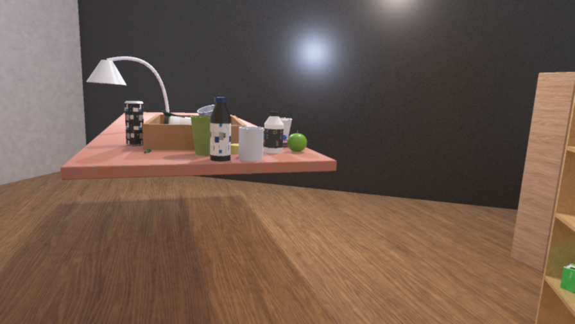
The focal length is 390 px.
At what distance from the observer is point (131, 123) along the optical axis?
116.7cm

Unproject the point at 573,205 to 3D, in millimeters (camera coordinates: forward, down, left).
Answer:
(1427, 160, -1053)

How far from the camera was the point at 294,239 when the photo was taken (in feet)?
8.05

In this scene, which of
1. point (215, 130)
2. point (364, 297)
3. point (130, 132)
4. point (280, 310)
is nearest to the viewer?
point (215, 130)

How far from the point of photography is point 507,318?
1669 millimetres

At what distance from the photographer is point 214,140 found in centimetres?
98.6

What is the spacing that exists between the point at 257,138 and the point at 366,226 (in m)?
1.91

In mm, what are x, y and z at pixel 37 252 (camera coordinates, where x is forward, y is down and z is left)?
(2132, 496, 1376)

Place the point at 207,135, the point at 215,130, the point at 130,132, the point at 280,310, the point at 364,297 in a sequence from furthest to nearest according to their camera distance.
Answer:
the point at 364,297 > the point at 280,310 > the point at 130,132 > the point at 207,135 > the point at 215,130

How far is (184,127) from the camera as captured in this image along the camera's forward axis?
3.725 ft

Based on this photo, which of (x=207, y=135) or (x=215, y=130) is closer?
(x=215, y=130)

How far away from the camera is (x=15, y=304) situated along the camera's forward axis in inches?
64.31

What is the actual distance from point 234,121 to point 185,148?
0.32 meters

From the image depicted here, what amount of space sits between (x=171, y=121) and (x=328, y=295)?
42.54 inches

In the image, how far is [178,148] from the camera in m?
1.14

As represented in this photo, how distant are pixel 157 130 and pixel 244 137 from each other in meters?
0.29

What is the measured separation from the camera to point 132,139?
117.7 centimetres

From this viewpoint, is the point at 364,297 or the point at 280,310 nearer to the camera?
the point at 280,310

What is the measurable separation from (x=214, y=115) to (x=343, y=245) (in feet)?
5.37

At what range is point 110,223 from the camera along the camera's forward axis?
8.564 feet

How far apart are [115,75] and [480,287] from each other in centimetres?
195.2

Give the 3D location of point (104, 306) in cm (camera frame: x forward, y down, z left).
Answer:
(164.0, 61.2, 77.5)

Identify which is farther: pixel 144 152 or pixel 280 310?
pixel 280 310
